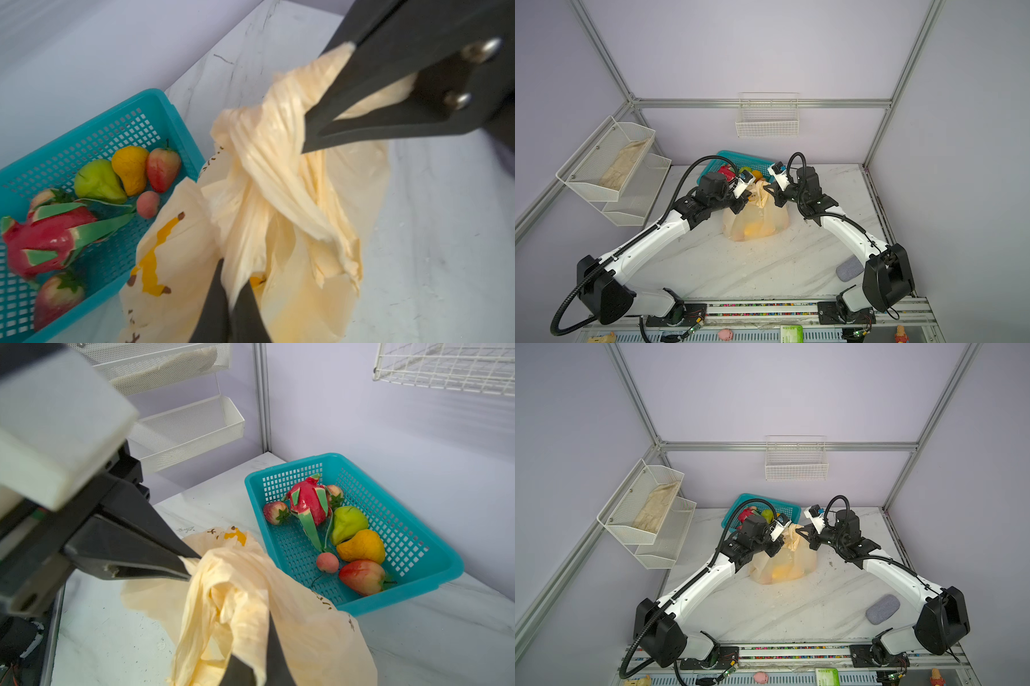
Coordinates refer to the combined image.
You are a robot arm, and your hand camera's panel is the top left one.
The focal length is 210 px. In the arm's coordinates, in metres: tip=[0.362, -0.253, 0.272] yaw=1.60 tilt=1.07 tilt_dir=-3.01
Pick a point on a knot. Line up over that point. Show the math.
Knot: pixel (262, 160)
Going straight down, the gripper lands at: (260, 294)
Error right in the image ~ 0.019 m
Error up in the image ~ 0.025 m
Image right, in the arm's axes = (cos(yaw), sin(yaw)) = (cos(1.60), sin(1.60)) = (-0.029, 1.000)
Image up, in the arm's axes = (-sin(yaw), cos(yaw)) = (-1.000, -0.029)
Move = error right * image right + error up * image up = 0.019 * (-0.029, 1.000) + 0.025 * (-1.000, -0.029) = (-0.026, 0.018) m
Target = tip + move = (0.362, -0.253) + (-0.026, 0.018) = (0.336, -0.235) m
Length of the move = sqrt((-0.026)**2 + 0.018**2) = 0.032 m
Already lined up (within 0.02 m)? 0.032 >= 0.02, so no
